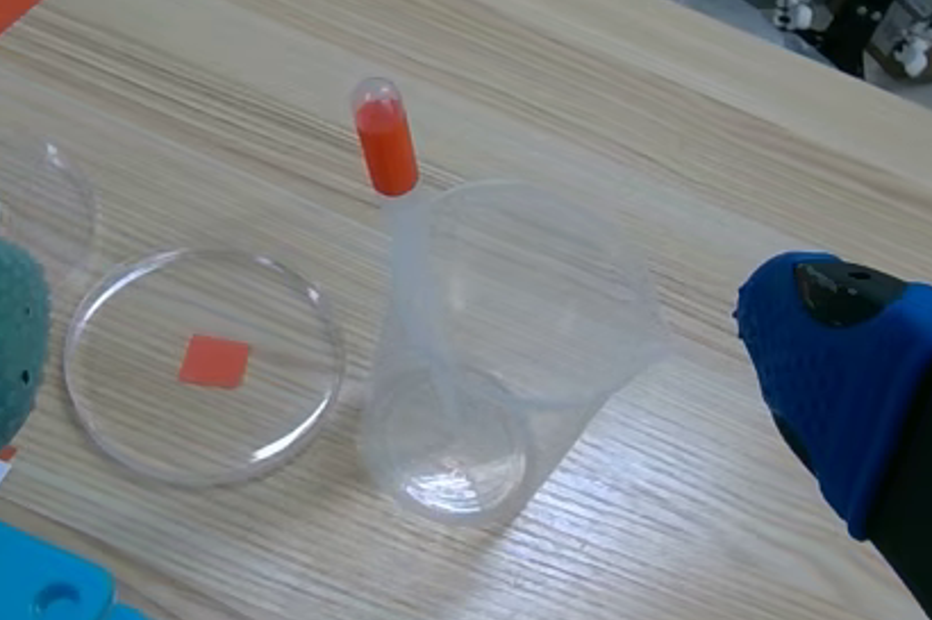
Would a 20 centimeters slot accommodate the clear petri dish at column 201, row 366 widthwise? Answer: Yes.
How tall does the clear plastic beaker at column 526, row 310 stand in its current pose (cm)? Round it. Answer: 9
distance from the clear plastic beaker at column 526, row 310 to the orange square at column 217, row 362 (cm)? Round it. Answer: 12
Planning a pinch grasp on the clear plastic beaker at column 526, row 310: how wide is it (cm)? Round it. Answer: 6
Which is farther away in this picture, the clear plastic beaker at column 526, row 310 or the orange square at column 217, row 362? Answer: orange square
